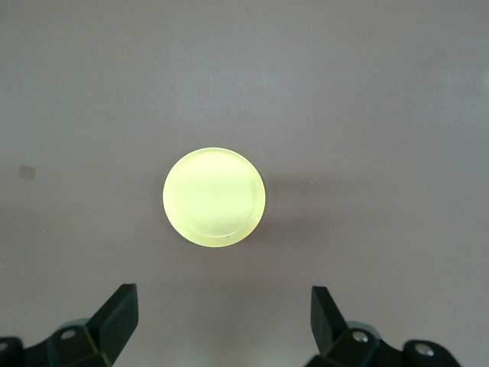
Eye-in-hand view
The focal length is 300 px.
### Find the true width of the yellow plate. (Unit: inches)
7.3 in

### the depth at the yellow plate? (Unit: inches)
21.7 in

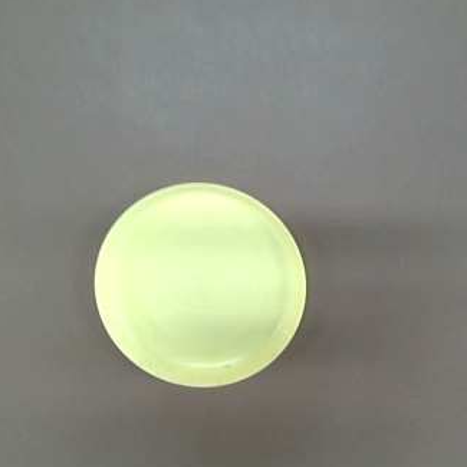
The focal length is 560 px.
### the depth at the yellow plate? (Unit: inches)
19.7 in

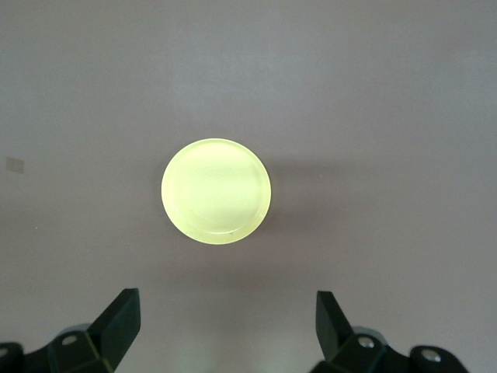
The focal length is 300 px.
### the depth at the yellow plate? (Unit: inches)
20.6 in

